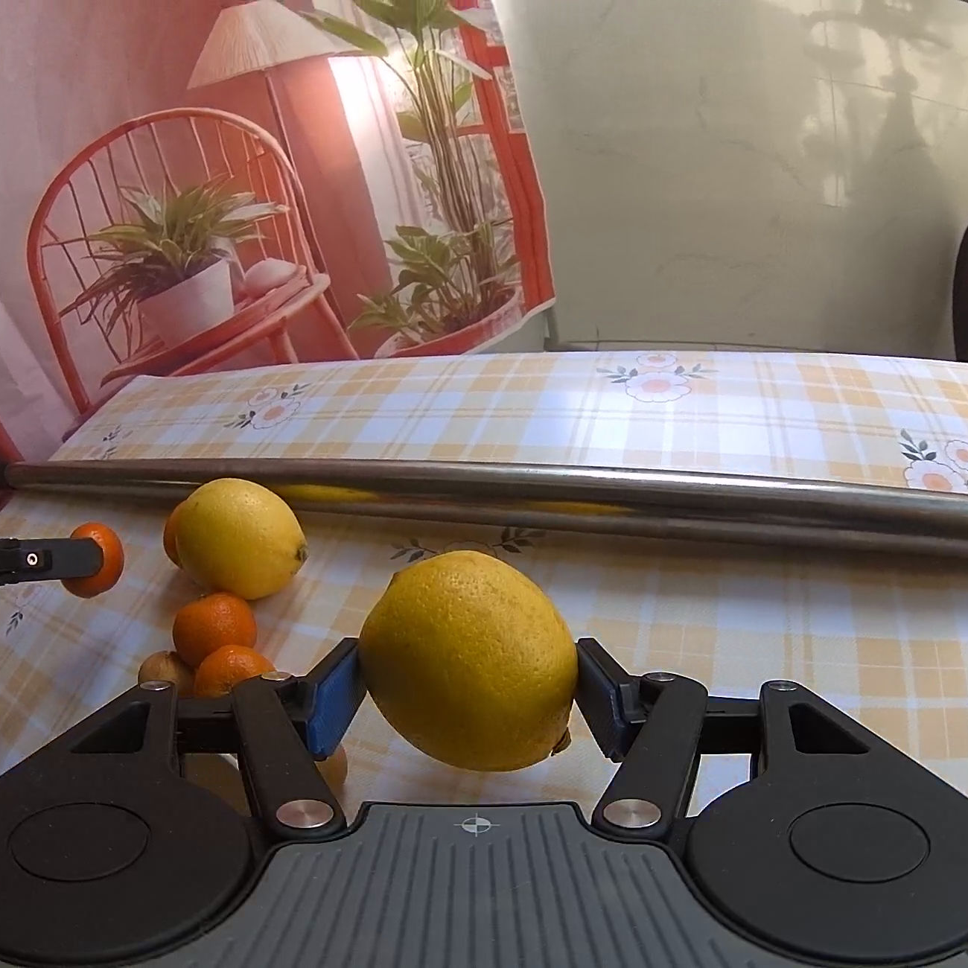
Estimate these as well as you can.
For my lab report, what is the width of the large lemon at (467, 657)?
2.0 in
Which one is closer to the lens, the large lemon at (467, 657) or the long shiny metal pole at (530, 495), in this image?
the large lemon
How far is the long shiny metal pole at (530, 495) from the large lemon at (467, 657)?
5.0 in
